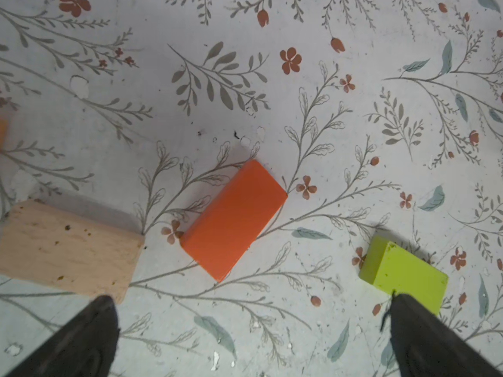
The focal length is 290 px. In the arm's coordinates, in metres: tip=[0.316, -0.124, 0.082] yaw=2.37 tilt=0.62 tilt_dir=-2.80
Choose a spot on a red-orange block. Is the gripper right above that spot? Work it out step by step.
Red-orange block: at (236, 220)
Going straight down, the gripper lands at: (218, 257)
Offset right in the picture ~ 0.009 m
Offset up in the picture ~ 0.019 m
Picture right, in the arm's axes = (cos(yaw), sin(yaw)) = (cos(2.37), sin(2.37)) = (-0.717, 0.697)
Picture up, in the arm's axes = (-sin(yaw), cos(yaw)) = (-0.697, -0.717)
Move = offset right * picture right + offset up * picture up = 0.009 * (-0.717, 0.697) + 0.019 * (-0.697, -0.717) = (-0.020, -0.007) m
New position = tip + move = (0.316, -0.124) + (-0.020, -0.007) = (0.296, -0.131) m
Distance to move = sqrt((-0.020)**2 + (-0.007)**2) = 0.021 m
Lined up (within 0.02 m)? 0.021 >= 0.02, so no
